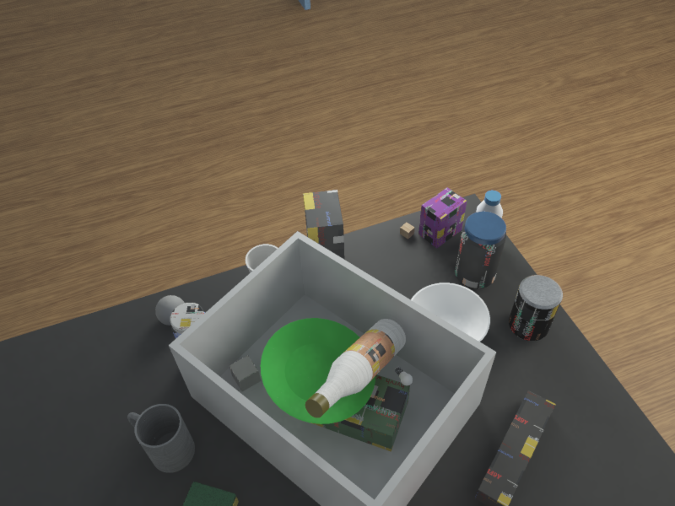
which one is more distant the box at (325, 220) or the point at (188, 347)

box at (325, 220)

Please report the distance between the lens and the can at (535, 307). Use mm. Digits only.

1061

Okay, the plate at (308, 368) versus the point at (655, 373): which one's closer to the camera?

plate at (308, 368)

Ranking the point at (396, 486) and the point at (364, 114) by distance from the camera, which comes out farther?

point at (364, 114)

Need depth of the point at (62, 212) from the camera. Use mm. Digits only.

2383

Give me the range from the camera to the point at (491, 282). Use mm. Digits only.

1214

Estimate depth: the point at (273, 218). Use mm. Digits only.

2330

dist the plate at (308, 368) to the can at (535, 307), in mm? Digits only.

399

